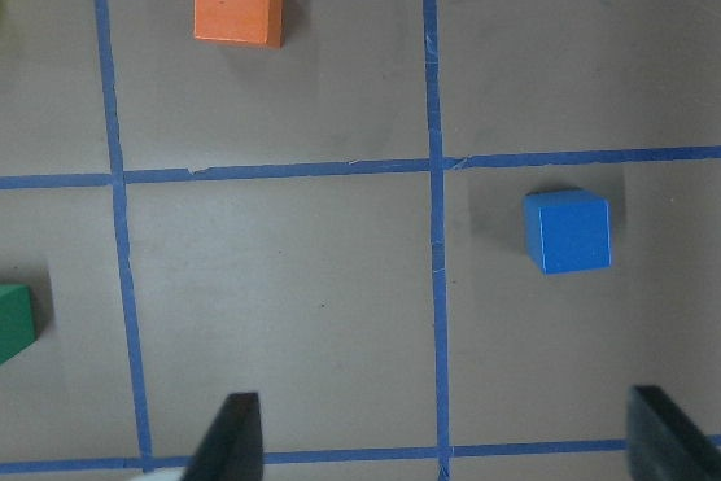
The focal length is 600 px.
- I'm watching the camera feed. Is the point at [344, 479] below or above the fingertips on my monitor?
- below
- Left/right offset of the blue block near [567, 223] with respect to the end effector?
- right 10.6cm
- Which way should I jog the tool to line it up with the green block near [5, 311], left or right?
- left
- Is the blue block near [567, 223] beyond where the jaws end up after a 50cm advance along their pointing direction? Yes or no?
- no
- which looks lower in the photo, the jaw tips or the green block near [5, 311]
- the jaw tips
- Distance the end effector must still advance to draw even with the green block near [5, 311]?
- 28.4cm
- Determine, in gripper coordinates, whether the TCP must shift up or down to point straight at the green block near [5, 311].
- down
